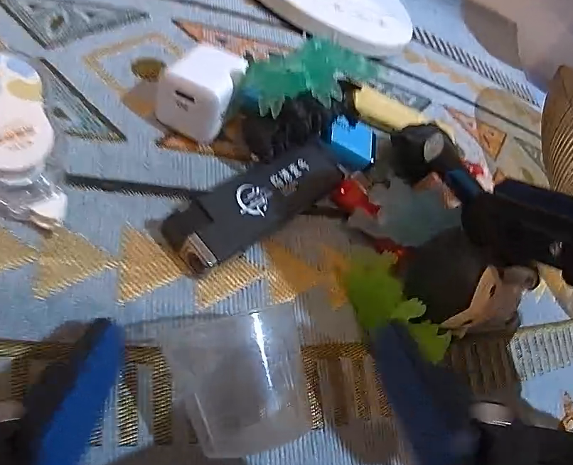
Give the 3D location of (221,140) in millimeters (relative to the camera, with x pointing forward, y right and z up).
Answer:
(179, -27, 39)

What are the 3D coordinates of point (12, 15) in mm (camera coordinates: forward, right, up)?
(155, -126, 101)

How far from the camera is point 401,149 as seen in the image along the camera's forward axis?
21.4 cm

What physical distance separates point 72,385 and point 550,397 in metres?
0.249

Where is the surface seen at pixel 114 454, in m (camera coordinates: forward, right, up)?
(0.105, -0.047, -0.064)

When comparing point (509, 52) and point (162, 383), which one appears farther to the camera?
point (509, 52)

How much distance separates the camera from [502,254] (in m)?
0.150

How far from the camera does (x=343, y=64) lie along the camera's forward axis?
16.0 cm

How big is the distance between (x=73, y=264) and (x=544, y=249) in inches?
6.14

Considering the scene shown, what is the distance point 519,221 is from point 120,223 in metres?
0.138

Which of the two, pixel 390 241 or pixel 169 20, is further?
pixel 169 20

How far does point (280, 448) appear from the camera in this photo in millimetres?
130

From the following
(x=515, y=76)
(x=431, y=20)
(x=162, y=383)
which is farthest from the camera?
(x=515, y=76)

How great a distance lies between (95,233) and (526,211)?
147 millimetres

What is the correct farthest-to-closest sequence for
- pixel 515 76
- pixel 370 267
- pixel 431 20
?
pixel 515 76 > pixel 431 20 > pixel 370 267

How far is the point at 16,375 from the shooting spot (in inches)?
4.00

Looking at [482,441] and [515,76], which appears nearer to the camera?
[482,441]

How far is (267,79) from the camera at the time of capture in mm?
151

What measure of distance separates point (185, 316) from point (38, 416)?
7.0 centimetres

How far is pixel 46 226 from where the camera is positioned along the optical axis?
121 millimetres

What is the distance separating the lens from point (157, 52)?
0.613 ft

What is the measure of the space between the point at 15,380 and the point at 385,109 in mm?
217

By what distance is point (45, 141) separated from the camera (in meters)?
0.122
